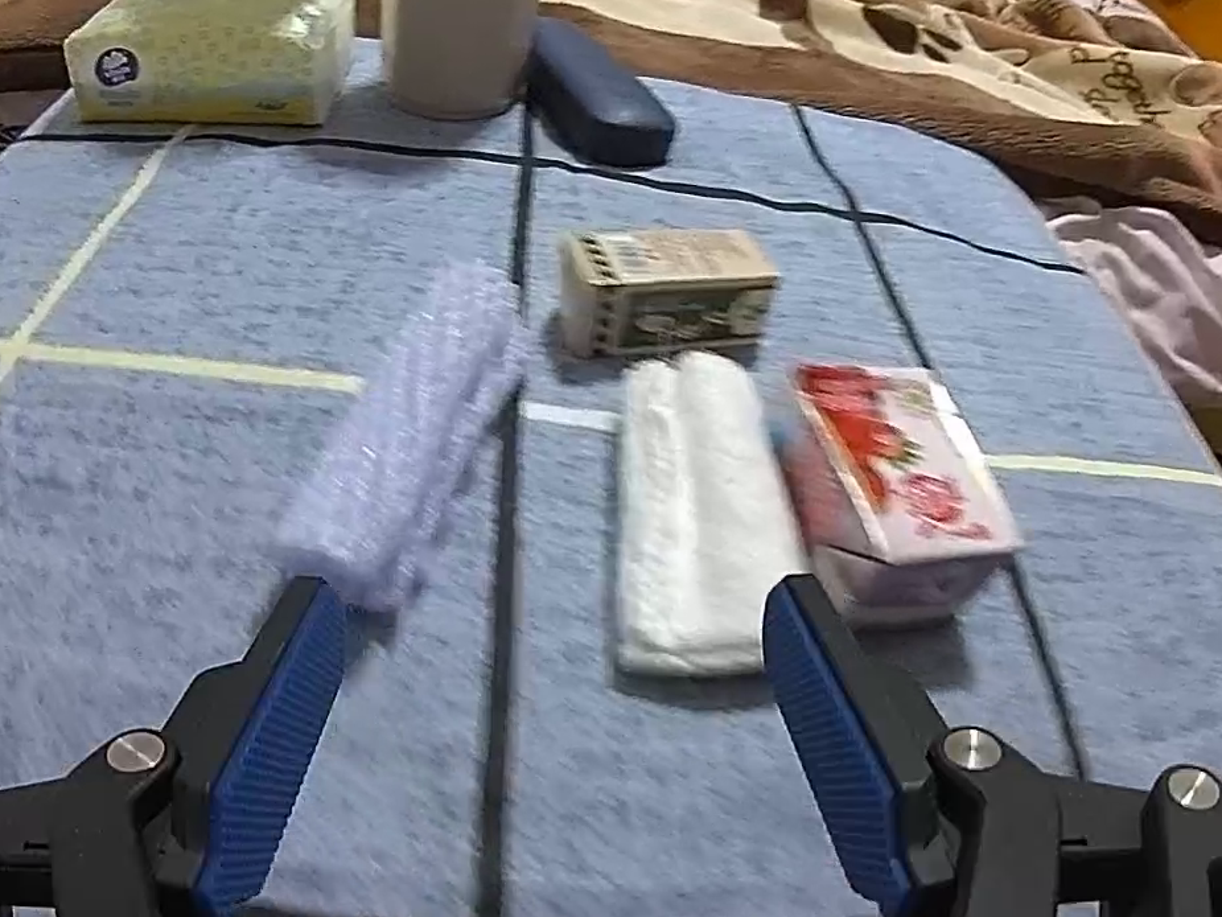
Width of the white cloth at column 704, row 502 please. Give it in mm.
About 46 millimetres across.
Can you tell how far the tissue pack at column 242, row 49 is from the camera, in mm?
I'd estimate 332 millimetres.
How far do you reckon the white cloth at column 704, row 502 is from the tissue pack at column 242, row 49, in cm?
roughly 28.6 centimetres
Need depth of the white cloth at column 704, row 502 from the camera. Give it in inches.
The white cloth at column 704, row 502 sits about 8.3 inches away.
